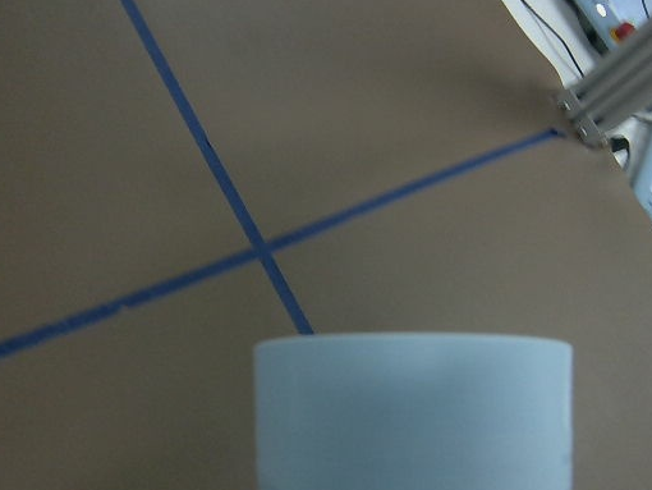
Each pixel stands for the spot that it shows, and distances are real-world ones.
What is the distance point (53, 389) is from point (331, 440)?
293mm

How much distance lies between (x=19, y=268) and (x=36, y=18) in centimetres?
19.7

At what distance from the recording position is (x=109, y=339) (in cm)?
37.2

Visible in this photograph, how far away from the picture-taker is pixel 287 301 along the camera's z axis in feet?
1.391

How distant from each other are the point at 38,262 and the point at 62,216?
0.114ft

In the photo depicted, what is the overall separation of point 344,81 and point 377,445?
0.460 metres

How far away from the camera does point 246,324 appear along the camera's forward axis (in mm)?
406

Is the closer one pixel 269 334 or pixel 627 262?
pixel 269 334

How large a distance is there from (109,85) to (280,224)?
6.35 inches

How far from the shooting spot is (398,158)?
1.685 ft

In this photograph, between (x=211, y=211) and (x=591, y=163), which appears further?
(x=591, y=163)

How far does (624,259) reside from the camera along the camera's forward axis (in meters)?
0.561

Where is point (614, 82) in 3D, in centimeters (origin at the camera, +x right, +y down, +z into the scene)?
(27.5, -15.5, 55.5)

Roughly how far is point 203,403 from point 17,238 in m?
0.155

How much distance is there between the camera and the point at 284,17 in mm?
535

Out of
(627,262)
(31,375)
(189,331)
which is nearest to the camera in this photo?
(31,375)

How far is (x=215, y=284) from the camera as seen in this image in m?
0.410

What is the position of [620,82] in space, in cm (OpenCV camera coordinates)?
(27.9, -15.4, 55.2)

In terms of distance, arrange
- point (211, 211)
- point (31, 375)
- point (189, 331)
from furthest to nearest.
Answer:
1. point (211, 211)
2. point (189, 331)
3. point (31, 375)

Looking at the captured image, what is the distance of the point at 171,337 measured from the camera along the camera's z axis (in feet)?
1.264

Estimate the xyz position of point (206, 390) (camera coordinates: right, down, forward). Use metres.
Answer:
(-0.076, 0.093, 0.379)

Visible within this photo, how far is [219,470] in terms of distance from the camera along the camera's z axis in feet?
1.190
